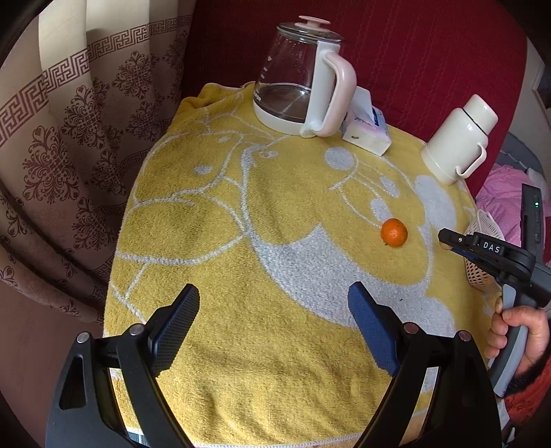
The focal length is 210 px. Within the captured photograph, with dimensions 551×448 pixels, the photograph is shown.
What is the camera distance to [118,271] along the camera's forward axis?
179mm

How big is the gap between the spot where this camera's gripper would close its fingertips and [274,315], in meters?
0.09

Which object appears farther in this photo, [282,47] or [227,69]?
[227,69]

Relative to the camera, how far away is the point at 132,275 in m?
0.18

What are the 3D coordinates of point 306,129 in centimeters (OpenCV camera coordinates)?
(5.4, -16.0, 31.9)

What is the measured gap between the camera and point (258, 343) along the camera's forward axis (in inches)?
7.17

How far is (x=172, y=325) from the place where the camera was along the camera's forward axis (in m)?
0.08

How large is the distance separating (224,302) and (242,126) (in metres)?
0.28

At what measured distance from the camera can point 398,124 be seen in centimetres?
74.7

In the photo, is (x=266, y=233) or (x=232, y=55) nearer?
(x=266, y=233)

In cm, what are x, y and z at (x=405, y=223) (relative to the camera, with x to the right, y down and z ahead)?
(21.2, -0.6, 29.3)

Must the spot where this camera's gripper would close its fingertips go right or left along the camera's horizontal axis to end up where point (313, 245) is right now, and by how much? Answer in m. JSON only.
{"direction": "right", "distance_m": 0.047}

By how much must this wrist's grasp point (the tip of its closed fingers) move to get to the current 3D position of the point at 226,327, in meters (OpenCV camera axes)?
(-0.045, 0.060, 0.052)

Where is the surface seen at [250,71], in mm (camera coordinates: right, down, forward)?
(-93, -632, 688)

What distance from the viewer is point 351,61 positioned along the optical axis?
59.8 cm

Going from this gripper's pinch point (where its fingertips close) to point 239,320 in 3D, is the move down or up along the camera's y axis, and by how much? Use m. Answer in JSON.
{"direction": "down", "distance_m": 0.055}

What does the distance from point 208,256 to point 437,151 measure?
532 mm

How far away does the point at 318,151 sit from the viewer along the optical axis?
0.33 m

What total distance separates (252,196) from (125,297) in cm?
18.7

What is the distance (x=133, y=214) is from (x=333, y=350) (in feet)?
0.89

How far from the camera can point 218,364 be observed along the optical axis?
0.16 m

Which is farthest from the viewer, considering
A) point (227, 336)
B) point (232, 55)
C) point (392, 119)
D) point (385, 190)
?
point (392, 119)

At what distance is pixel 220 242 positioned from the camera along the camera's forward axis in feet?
0.73

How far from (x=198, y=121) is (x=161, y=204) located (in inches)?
6.14

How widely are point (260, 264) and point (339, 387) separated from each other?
0.16 m

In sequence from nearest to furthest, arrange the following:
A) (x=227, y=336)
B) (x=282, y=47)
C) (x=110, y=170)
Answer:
(x=227, y=336), (x=282, y=47), (x=110, y=170)

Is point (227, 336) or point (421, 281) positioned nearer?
point (227, 336)
